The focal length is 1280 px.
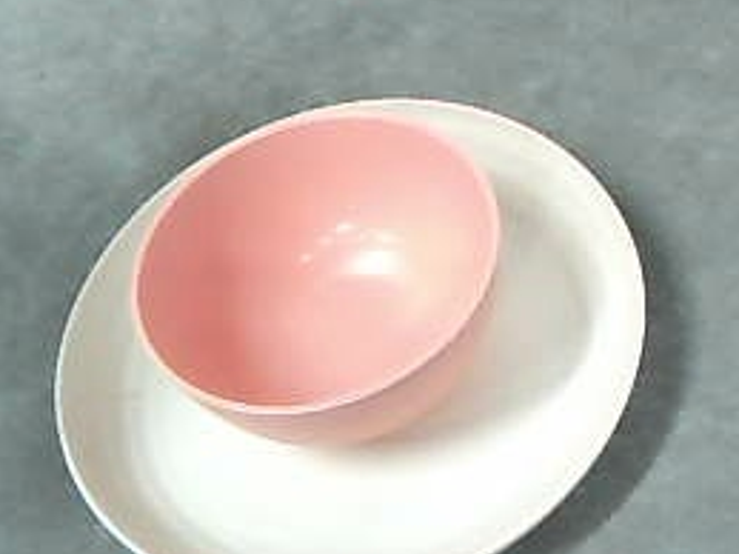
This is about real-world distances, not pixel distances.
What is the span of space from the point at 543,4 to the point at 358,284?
0.158 metres

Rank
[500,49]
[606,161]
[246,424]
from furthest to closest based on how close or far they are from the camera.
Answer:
[500,49] → [606,161] → [246,424]

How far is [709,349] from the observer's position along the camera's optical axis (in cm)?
41.9

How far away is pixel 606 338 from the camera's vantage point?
0.421 meters

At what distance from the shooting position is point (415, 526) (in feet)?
1.308

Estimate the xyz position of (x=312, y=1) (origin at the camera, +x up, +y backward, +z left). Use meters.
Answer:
(0.118, -0.571, 0.024)

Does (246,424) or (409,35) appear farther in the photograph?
(409,35)

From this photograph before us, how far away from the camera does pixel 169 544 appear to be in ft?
1.340

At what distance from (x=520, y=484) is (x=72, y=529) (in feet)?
0.513

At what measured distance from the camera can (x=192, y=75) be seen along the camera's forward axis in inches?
22.09

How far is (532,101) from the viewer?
0.506 m

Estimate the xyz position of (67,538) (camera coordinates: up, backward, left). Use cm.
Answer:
(-8.9, -43.7, 10.4)

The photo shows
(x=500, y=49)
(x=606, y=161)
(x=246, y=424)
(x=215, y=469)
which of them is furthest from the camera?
(x=500, y=49)

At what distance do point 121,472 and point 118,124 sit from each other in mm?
177

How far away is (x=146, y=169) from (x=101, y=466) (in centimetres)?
14.7

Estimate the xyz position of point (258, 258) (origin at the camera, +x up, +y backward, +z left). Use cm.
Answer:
(0.6, -45.1, 3.9)

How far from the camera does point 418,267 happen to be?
445 millimetres

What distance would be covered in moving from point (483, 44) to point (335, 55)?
6.3cm

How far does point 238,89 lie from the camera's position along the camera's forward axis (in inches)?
21.65

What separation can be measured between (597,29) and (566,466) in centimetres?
20.2

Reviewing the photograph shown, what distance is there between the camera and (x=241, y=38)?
568mm

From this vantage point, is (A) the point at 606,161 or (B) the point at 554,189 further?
(A) the point at 606,161

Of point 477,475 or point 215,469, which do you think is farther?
point 215,469
